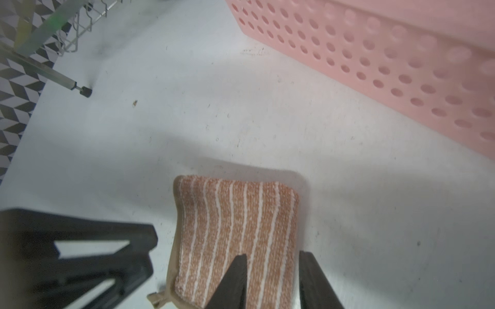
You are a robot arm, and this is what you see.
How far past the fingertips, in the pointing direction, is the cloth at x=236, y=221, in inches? Close to 2.3 inches.
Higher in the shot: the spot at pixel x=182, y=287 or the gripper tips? In the shot, the gripper tips appear higher than the spot at pixel x=182, y=287.
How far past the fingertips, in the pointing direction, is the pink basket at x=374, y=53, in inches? Close to 2.6 inches.
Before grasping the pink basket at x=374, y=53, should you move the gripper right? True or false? true
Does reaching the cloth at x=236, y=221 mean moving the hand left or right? Pretty sure it's left.
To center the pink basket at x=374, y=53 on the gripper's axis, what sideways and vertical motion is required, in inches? It's 2.9 inches to the right and 3.7 inches up.
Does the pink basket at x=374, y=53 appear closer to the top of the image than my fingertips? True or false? True.
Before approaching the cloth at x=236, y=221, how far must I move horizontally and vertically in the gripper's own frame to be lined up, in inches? The in-plane displacement from the gripper axis to the cloth at x=236, y=221 amounts to 0.8 inches to the left and 1.4 inches down.
